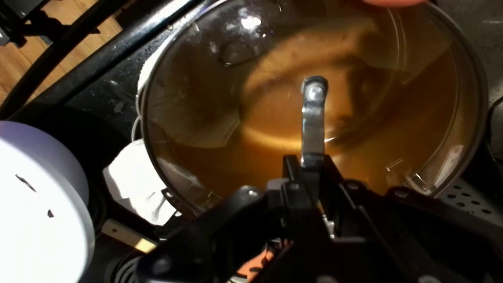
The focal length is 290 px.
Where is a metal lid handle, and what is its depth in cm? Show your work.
Pixel: (312, 118)
Opposite edges: (301, 122), (323, 123)
Size in pixels = √((323 - 301)² + (123 - 122)²) = 22 px
Physical size ≈ 1.2 cm
Distance from the camera = focal length × physical size / size in pixels = 290 × 1.2 / 22 = 15.8 cm
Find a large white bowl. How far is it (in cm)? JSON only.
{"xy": [35, 212], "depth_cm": 46.6}
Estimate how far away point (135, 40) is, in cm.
37.8
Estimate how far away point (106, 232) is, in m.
0.48
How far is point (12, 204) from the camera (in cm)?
45.9
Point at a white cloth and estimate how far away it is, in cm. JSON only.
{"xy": [135, 178], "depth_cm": 38.3}
